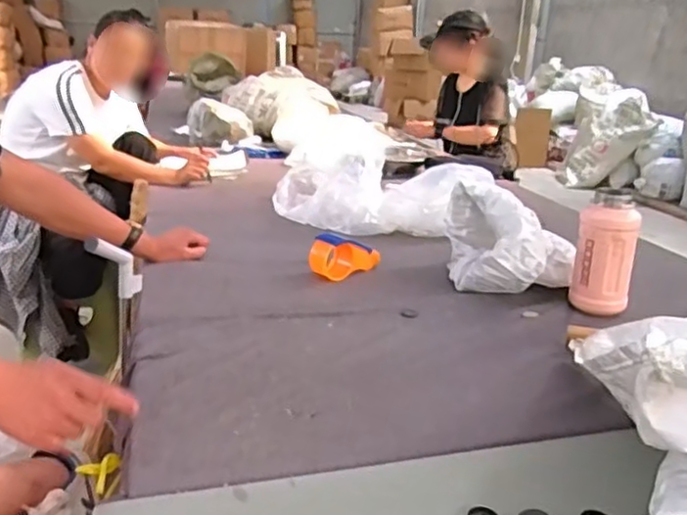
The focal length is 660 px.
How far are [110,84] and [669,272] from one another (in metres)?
1.640

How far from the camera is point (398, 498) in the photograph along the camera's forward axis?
2.254 feet

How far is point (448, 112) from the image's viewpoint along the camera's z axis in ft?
9.040

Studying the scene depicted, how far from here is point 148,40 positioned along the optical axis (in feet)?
6.427

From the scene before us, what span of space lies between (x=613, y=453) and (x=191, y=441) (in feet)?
1.604

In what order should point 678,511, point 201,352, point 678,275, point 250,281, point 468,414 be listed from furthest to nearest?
point 678,275 → point 250,281 → point 201,352 → point 468,414 → point 678,511

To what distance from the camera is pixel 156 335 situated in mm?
995

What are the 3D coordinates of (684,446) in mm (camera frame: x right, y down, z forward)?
(267, 148, 513)

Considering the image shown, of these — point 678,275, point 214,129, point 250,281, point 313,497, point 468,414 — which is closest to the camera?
point 313,497

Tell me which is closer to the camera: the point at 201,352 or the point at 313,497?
the point at 313,497

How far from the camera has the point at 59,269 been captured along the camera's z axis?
1896 mm

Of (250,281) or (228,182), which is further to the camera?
(228,182)

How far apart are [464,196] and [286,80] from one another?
5.269 ft

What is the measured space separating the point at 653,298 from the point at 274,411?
0.844 meters

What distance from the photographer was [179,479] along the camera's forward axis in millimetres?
704

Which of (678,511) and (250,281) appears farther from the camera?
(250,281)

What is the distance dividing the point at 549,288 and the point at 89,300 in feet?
4.864

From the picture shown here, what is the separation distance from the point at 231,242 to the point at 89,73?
90.3cm

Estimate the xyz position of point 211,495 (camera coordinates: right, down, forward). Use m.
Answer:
(-0.137, 0.249, 0.684)

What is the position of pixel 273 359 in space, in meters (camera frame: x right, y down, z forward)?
(-0.101, 0.148, 0.951)

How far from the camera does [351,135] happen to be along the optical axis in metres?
2.520

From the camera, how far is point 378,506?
67.7 cm

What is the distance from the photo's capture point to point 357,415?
835 millimetres
